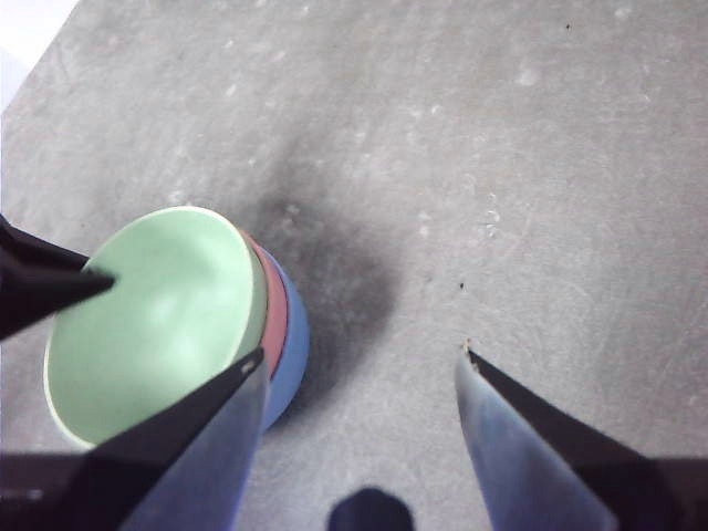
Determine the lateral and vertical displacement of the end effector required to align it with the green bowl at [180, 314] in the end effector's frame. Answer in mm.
left 126 and down 86
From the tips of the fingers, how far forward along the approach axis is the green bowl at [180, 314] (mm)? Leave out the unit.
195
